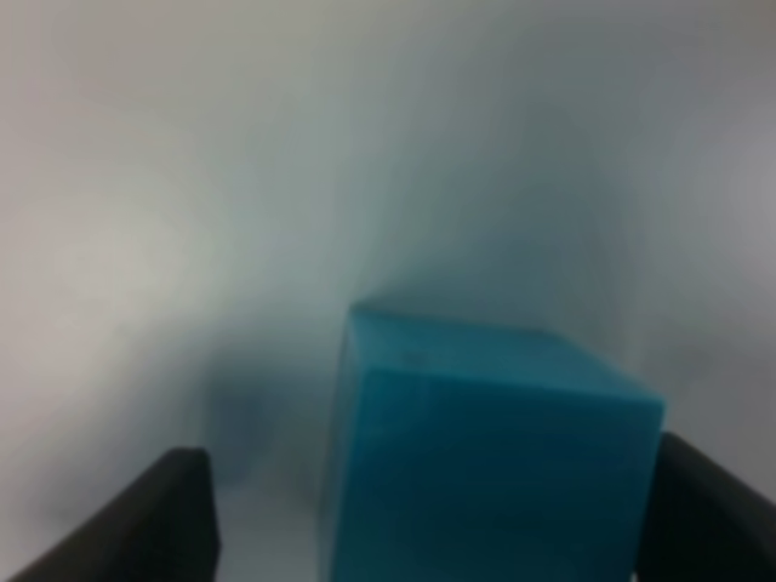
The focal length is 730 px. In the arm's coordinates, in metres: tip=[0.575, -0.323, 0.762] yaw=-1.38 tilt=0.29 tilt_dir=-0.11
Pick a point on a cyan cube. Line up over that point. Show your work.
Cyan cube: at (484, 448)
Going straight down, the gripper lands at: (413, 483)
Gap right in the picture ≈ 0.006 m
Gap up in the picture ≈ 0.015 m
Picture right, in the arm's axes = (cos(yaw), sin(yaw)) = (cos(-1.38), sin(-1.38)) = (0.190, -0.982)
Picture up, in the arm's axes = (-sin(yaw), cos(yaw)) = (0.982, 0.190)
Move = gap right · picture right + gap up · picture up = 0.006 · (0.190, -0.982) + 0.015 · (0.982, 0.190) = (0.016, -0.003) m
Target = tip + move = (0.575, -0.323) + (0.016, -0.003) = (0.591, -0.326) m
Length of the move = √(0.016² + (-0.003)²) = 0.016 m
Already lined up (within 0.02 m)? 0.016 < 0.02, so yes
